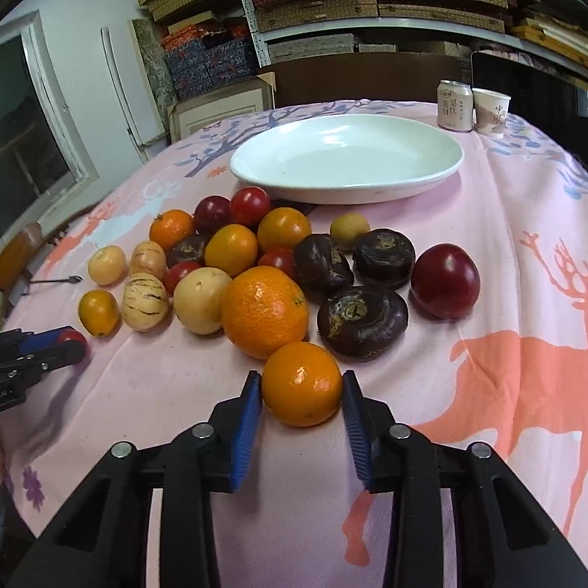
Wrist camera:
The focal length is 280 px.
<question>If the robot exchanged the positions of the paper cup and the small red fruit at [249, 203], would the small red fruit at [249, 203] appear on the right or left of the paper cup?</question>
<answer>Right.</answer>
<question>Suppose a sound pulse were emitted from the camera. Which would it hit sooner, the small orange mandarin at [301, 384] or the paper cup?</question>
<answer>The small orange mandarin.</answer>
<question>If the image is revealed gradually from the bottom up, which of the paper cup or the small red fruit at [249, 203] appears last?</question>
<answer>The paper cup.</answer>
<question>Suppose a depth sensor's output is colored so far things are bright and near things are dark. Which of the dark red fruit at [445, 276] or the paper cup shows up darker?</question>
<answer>The dark red fruit.</answer>
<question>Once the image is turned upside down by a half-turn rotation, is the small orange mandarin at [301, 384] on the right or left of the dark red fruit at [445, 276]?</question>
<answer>Right.</answer>
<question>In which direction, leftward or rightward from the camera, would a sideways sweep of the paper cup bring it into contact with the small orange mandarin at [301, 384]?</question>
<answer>Leftward.</answer>
